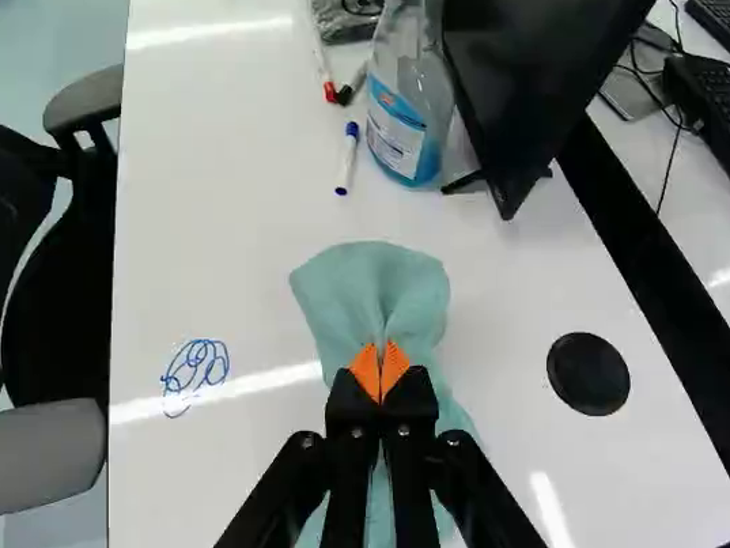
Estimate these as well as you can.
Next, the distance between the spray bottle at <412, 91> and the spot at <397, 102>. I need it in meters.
0.019
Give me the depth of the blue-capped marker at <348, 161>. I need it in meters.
0.456
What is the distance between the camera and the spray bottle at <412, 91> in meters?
0.342
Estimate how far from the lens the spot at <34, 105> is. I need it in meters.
1.697
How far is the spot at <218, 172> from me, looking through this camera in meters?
0.467
